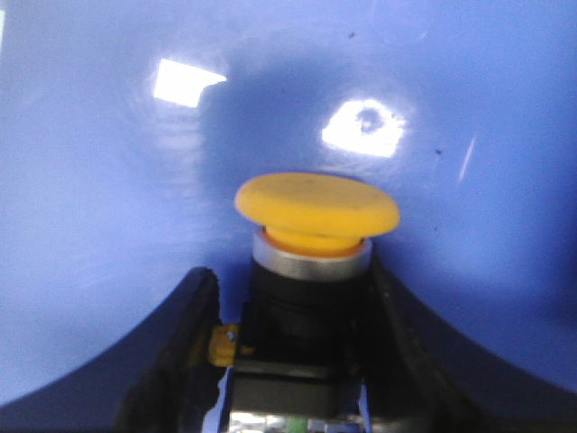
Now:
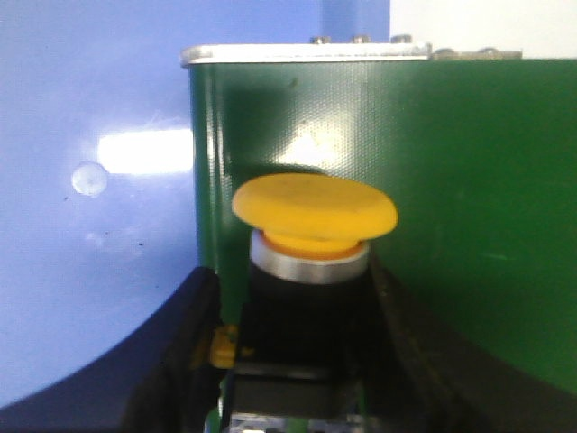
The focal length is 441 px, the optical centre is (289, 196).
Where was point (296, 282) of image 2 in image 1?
moved
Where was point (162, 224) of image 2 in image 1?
[471, 122]
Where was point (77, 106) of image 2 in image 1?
out of view
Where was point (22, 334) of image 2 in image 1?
[190, 236]
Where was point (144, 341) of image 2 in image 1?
on the gripper
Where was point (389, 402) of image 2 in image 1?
on the gripper
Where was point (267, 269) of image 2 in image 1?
moved
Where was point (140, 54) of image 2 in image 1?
out of view
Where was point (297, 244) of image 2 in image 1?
moved
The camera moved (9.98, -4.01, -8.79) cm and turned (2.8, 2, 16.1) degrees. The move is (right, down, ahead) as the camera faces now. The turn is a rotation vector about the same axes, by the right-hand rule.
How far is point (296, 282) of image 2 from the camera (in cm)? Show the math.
Match in image 1: it moved, so can't triangulate
Depth ≈ 10.5 cm
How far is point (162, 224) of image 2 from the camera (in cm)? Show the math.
Match in image 1: (471, 122)
Lens distortion: small
Corrected for the turn = (471, 122) rotated by (-2.8, -2, -16.1) degrees = (428, 100)
Disparity in x = 428 - 162 = 266 px
Pixels from centre = 428 - 289 = 139 px
Depth = (focal length * move right - pixels from centre * move ahead) / disparity = (441 * 9.98 - 139 * (-8.79)) / 266 = (4401.18 - (-1221.81)) / 266 = 5622.99 / 266 = 21.1 cm
